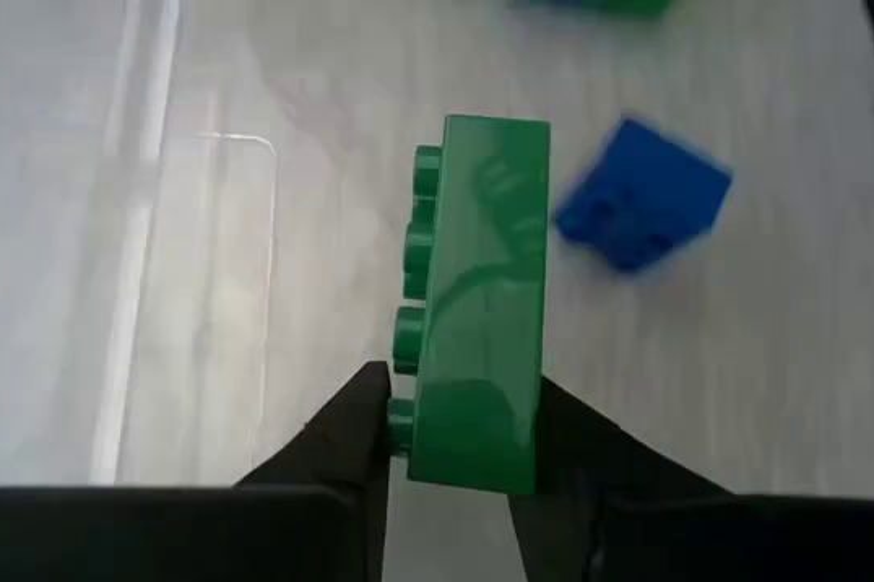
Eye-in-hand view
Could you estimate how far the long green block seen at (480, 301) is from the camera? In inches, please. 3.5
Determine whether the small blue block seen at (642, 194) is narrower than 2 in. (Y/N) Y
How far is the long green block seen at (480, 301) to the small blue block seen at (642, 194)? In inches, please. 2.7
